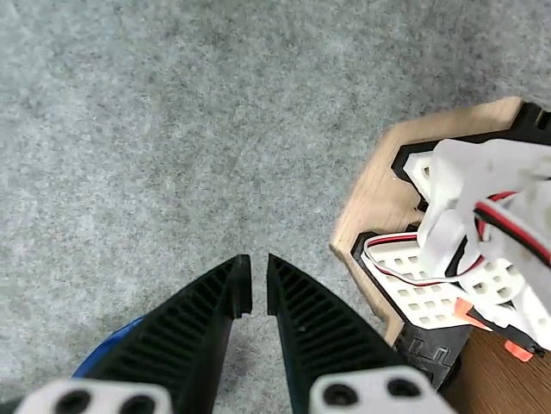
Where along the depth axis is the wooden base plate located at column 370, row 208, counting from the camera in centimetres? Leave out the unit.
22.4
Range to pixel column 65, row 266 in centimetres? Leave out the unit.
23.8
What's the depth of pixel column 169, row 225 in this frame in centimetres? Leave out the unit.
22.9
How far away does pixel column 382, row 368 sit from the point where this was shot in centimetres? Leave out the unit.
8.0
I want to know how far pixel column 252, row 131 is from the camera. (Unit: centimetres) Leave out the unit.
21.3
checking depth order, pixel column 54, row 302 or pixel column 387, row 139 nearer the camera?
pixel column 387, row 139
